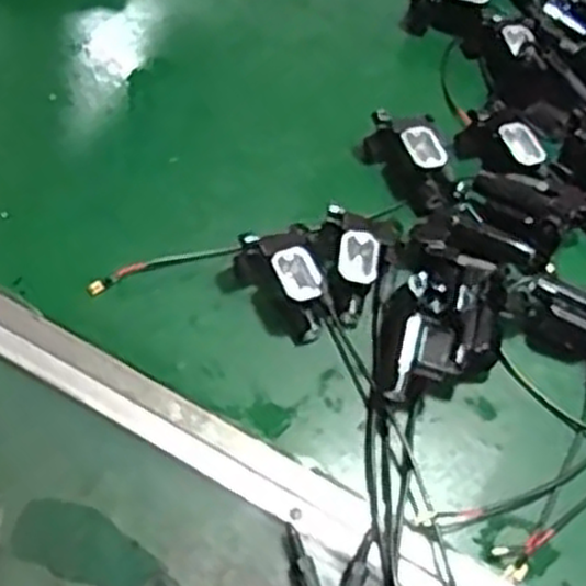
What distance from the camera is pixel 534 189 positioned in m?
0.66

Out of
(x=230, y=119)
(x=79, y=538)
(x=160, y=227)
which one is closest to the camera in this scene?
(x=79, y=538)

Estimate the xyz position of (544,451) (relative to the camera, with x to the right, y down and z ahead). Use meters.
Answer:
(0.165, 0.104, 0.576)

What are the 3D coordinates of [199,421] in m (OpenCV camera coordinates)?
(-0.061, 0.084, 0.556)

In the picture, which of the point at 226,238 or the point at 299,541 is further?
the point at 226,238

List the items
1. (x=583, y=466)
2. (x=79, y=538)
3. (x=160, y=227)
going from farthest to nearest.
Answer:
(x=160, y=227)
(x=583, y=466)
(x=79, y=538)

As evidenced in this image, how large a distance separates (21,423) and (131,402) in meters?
0.07

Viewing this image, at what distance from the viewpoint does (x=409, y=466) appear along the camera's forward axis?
1.816 ft

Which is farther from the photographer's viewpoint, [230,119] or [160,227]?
[230,119]

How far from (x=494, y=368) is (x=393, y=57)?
1.048 feet

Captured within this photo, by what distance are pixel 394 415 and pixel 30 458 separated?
0.24 meters

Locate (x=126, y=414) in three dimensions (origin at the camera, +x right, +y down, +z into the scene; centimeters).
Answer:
(-10.7, 7.8, 55.0)

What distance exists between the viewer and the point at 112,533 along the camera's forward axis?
1.655 ft

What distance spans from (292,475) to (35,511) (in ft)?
0.52

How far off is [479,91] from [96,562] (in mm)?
530

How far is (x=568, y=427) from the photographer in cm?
58.7

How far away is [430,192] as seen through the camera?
66.6 centimetres

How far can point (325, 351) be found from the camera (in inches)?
23.58

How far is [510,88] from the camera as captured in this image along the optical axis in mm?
727

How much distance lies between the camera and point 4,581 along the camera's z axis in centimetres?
48.6

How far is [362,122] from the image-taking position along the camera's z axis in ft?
2.37

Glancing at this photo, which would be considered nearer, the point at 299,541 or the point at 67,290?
the point at 299,541

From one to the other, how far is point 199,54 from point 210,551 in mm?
438
